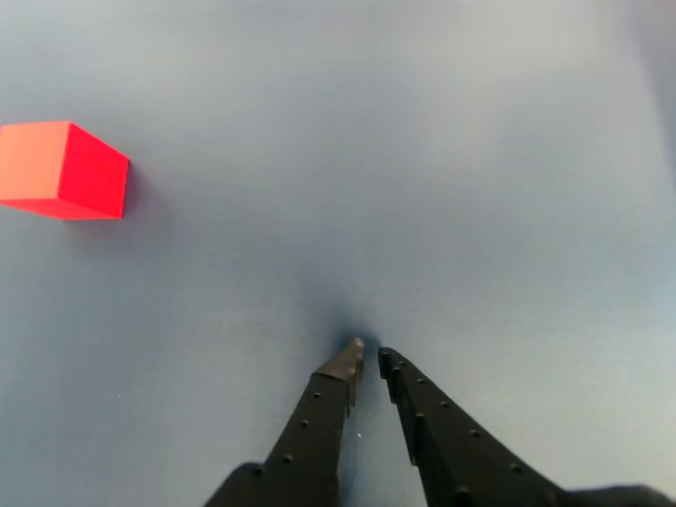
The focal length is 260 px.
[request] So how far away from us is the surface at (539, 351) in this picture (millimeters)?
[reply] 123 millimeters
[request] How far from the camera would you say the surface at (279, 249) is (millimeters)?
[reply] 122 millimeters
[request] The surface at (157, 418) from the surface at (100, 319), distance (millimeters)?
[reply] 52 millimeters
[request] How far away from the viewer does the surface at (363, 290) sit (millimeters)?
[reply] 123 millimeters
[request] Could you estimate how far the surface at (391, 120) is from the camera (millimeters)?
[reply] 124 millimeters
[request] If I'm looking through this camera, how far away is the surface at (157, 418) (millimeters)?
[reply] 118 millimeters
